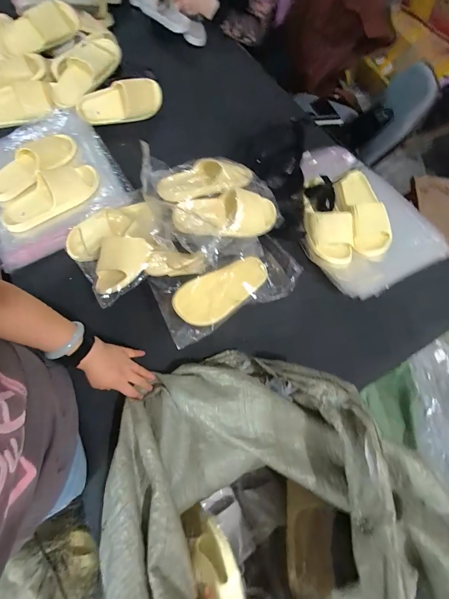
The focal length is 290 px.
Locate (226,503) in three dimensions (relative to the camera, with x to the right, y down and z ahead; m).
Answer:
(0.000, 0.440, 0.695)

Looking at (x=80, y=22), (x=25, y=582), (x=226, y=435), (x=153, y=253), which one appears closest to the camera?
(x=226, y=435)

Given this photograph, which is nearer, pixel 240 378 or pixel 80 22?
pixel 240 378

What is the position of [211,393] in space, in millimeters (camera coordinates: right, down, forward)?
(-29, 176, 585)

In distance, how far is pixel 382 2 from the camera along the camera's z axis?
1064mm

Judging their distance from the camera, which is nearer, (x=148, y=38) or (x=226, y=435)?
(x=226, y=435)

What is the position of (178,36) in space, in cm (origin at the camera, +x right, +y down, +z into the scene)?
(-16.4, -93.7, 91.2)

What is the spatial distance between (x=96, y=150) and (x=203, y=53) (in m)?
0.589

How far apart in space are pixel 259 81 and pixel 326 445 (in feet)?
3.722

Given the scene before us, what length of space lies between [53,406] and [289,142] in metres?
0.826

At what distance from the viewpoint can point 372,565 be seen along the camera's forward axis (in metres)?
0.460

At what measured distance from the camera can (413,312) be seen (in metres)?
0.708

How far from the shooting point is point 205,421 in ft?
1.873

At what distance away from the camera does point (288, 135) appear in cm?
76.9

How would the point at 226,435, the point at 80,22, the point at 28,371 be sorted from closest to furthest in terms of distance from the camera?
the point at 28,371
the point at 226,435
the point at 80,22

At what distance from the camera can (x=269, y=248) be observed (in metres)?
0.739

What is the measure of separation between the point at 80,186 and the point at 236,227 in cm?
43.4

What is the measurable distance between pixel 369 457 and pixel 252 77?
1178mm

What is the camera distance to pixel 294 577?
598mm

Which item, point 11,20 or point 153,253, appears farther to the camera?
point 11,20

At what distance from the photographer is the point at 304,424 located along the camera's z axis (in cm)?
54.9

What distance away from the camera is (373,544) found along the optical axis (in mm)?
468

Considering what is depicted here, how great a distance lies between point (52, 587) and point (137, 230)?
822mm
